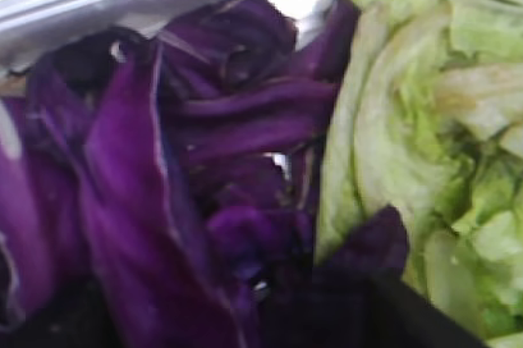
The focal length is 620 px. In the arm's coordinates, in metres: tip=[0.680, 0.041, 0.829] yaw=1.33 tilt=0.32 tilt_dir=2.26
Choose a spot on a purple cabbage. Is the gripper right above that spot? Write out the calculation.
Purple cabbage: pixel (168, 245)
Going straight down, the gripper lands at: (236, 321)
Offset right in the picture ≈ -0.013 m
Offset up in the picture ≈ 0.016 m
Picture right, in the arm's axes = (cos(yaw), sin(yaw)) = (cos(1.33), sin(1.33)) = (0.238, 0.971)
Picture up, in the arm's axes = (-sin(yaw), cos(yaw)) = (-0.971, 0.238)
Move = offset right · picture right + offset up · picture up = -0.013 · (0.238, 0.971) + 0.016 · (-0.971, 0.238) = (-0.019, -0.009) m
Target = tip + move = (0.680, 0.041) + (-0.019, -0.009) = (0.661, 0.032) m
Length of the move = √((-0.019)² + (-0.009)²) = 0.021 m
Lined up (within 0.02 m)? 0.021 ≥ 0.02, so no
